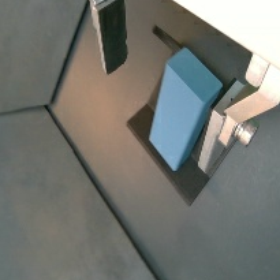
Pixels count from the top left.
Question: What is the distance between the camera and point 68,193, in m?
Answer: 0.369 metres.

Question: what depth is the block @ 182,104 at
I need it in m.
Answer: 0.210 metres.

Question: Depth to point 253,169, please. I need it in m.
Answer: 0.253 metres.

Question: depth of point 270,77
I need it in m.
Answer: 0.080 metres.

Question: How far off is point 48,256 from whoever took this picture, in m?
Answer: 0.332 metres.

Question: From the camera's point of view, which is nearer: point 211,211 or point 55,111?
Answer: Point 211,211.

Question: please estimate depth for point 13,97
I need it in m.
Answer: 0.414 metres.

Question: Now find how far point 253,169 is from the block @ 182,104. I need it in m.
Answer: 0.118 metres.

